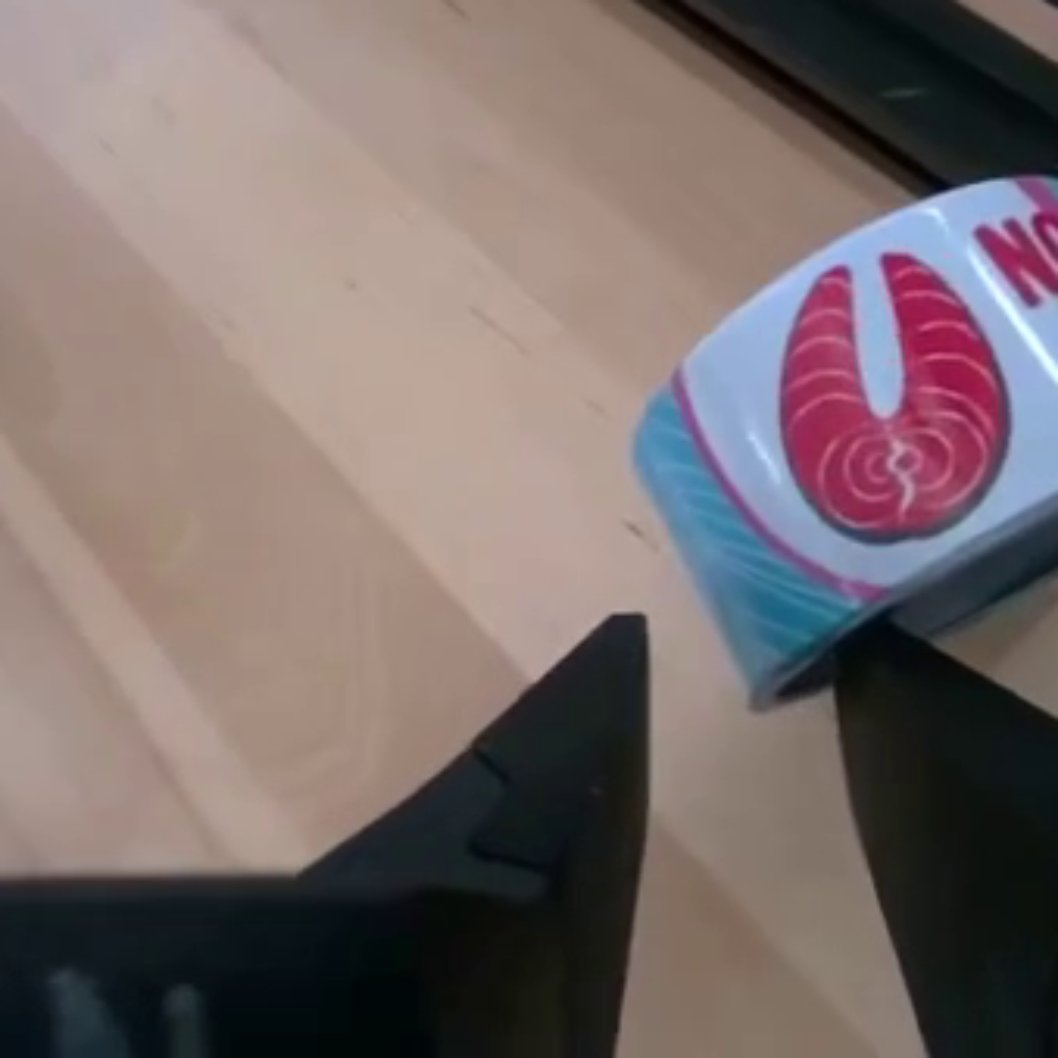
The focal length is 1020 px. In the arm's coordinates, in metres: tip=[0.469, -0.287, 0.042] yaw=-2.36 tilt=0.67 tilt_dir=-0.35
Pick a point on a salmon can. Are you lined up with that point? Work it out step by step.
Salmon can: pixel (950, 429)
Spot straight below the gripper: (762, 668)
Gap right in the picture ≈ 0.021 m
Gap up in the picture ≈ 0.018 m
Picture right, in the arm's axes = (cos(yaw), sin(yaw)) = (cos(-2.36), sin(-2.36)) = (-0.710, -0.704)
Picture up, in the arm's axes = (-sin(yaw), cos(yaw)) = (0.704, -0.710)
Move = gap right * picture right + gap up * picture up = 0.021 * (-0.710, -0.704) + 0.018 * (0.704, -0.710) = (-0.002, -0.028) m
New position = tip + move = (0.469, -0.287) + (-0.002, -0.028) = (0.467, -0.315) m
Length of the move = sqrt((-0.002)^2 + (-0.028)^2) = 0.028 m
Lined up (within 0.02 m)? 0.028 >= 0.02, so no
